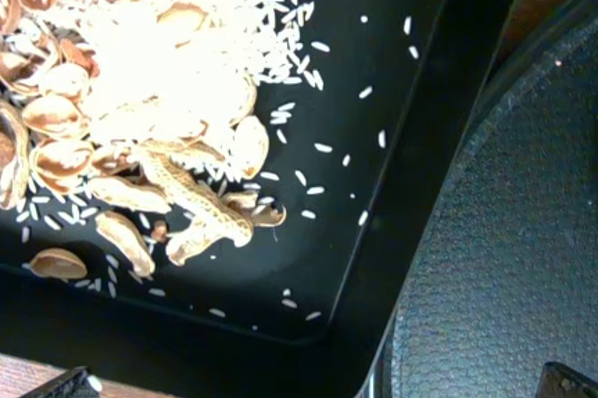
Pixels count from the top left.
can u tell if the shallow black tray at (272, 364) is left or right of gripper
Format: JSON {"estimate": "left"}
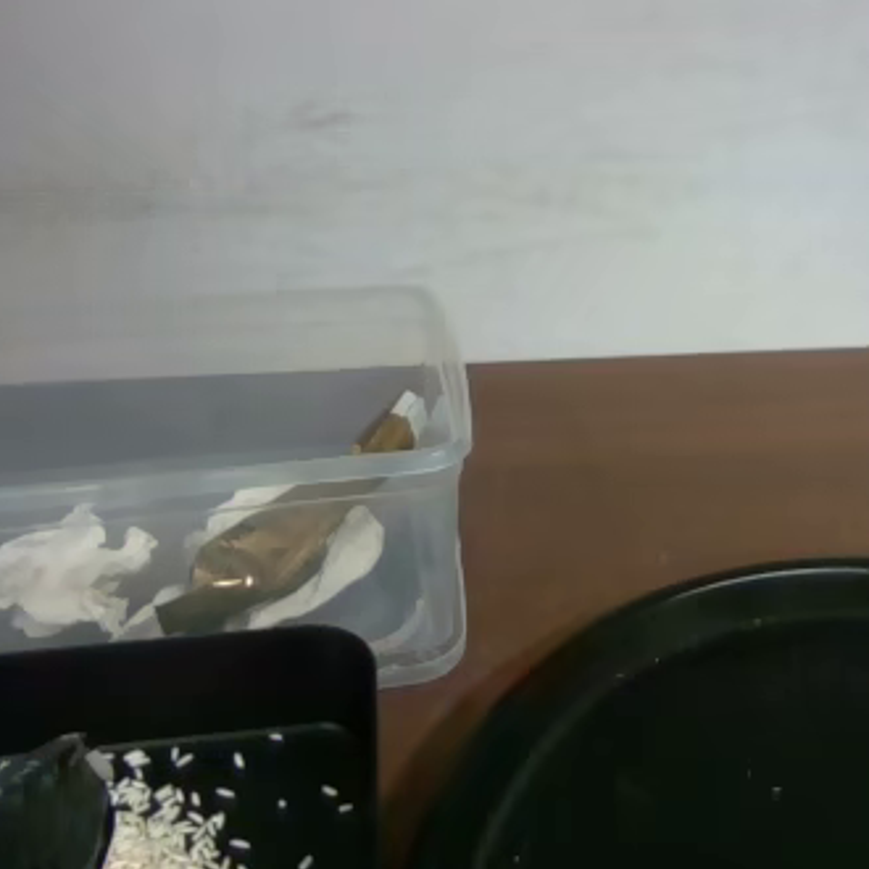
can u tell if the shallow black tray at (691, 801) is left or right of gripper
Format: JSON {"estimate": "right"}
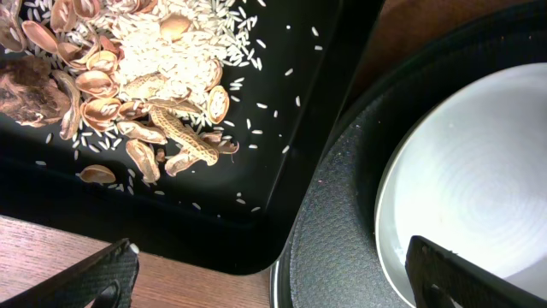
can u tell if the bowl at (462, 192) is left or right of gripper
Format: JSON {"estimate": "right"}
